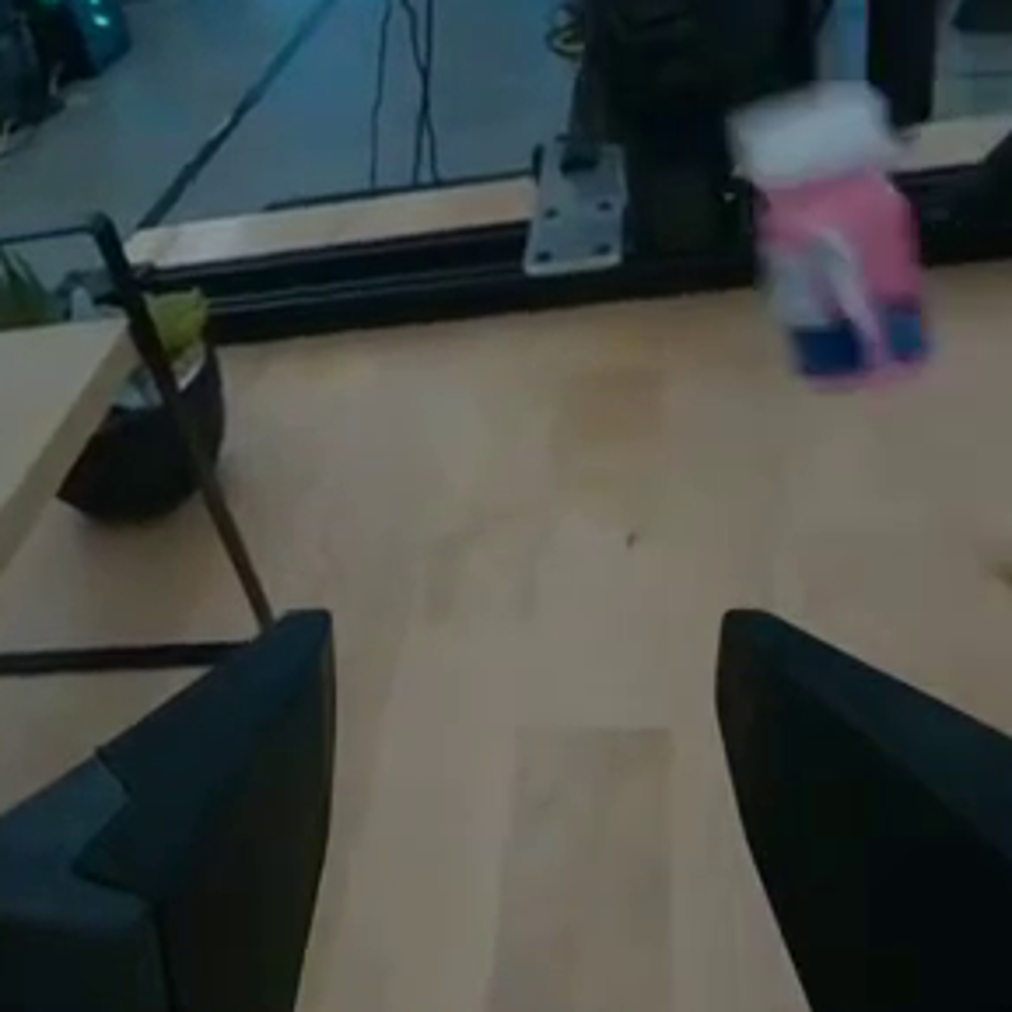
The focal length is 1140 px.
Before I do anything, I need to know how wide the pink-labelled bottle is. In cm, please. 4.2 cm
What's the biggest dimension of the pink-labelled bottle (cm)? 8.4 cm
